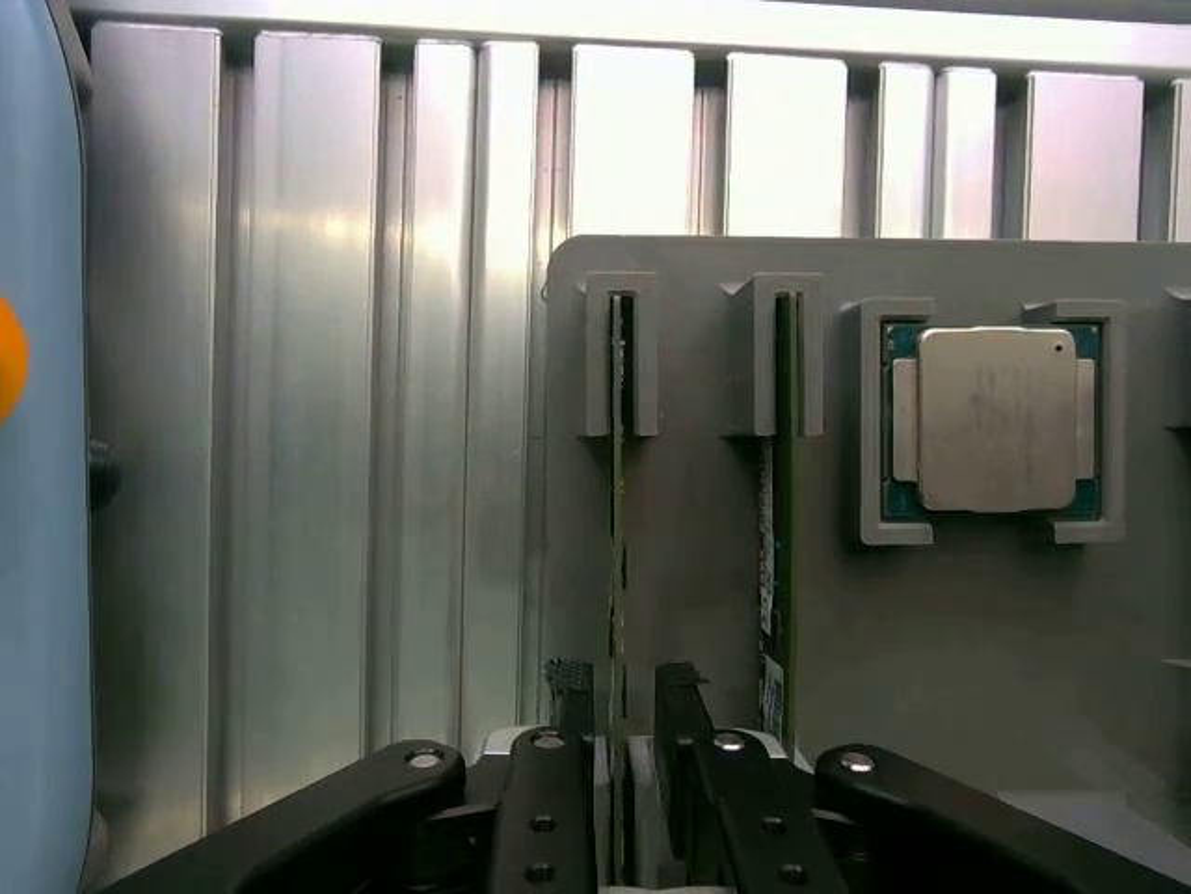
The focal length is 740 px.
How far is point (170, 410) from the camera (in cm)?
18.2
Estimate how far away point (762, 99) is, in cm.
18.8
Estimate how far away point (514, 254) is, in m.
0.186
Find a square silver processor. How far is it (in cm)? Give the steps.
Pixel: (998, 390)
Edge pixels: (998, 328), (998, 511)
Span in pixels = 511 - 328 = 183 px
Real span ~ 4.2 cm
Distance from the camera = focal length * real span / span in pixels = 740 * 4.2 / 183 = 17.0 cm
